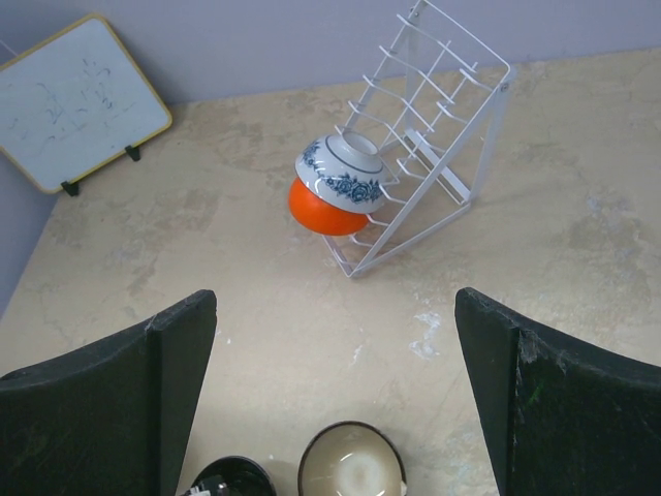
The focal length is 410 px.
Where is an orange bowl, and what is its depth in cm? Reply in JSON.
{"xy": [315, 214], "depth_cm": 47.7}
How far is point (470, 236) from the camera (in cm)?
53.5
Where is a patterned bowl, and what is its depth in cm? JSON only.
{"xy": [341, 167], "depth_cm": 44.8}
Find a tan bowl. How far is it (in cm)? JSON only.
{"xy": [349, 459], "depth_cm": 45.6}
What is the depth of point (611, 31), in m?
0.56
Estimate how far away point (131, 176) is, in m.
0.78
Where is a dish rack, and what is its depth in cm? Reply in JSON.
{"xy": [416, 131], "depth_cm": 62.1}
